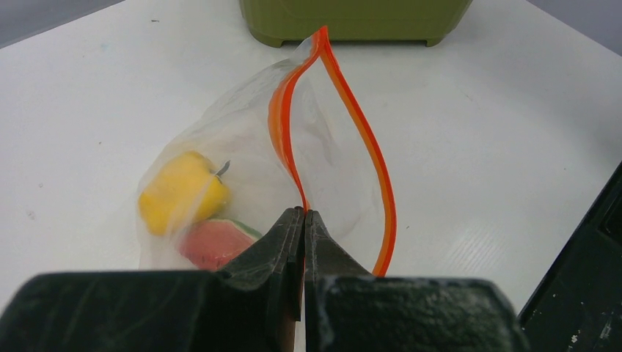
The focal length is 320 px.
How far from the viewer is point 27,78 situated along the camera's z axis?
416 millimetres

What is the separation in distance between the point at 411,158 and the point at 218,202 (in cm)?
25.1

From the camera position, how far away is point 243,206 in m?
0.30

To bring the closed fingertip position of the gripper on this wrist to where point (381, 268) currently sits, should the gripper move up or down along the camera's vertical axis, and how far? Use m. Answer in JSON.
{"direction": "down", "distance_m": 0.080}

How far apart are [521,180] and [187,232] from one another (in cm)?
40.7

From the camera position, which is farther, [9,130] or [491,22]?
[491,22]

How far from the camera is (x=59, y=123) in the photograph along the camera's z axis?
390 millimetres

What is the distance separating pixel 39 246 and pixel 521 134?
604mm

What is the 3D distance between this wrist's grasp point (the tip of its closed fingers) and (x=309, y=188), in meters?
0.22

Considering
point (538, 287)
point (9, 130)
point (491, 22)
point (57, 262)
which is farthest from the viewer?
point (491, 22)

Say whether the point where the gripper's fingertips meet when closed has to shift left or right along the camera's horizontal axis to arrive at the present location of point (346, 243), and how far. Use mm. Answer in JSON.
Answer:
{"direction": "right", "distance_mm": 39}

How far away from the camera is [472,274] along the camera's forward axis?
350 mm

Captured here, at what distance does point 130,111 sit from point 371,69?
0.34 meters

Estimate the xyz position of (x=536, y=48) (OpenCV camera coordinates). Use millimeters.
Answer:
(377, -224, 536)

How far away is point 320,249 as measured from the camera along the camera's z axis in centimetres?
9.5

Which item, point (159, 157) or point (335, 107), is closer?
point (159, 157)

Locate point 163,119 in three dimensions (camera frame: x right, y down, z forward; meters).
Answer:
(-0.194, -0.077, 0.405)

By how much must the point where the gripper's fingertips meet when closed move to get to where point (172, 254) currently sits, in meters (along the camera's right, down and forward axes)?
(-0.131, 0.055, 0.152)

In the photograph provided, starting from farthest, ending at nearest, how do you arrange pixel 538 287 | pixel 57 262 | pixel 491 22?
pixel 491 22, pixel 538 287, pixel 57 262

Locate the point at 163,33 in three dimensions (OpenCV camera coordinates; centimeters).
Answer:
(-23.0, -22.1, 47.6)

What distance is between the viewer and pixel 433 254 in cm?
35.7

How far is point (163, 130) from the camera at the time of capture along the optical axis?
15.69 inches

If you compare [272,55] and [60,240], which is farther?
[272,55]

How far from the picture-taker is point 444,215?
0.38 meters

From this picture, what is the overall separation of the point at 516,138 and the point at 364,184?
0.777ft

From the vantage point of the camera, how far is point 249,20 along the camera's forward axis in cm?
45.2

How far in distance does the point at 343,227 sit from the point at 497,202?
20.1 centimetres
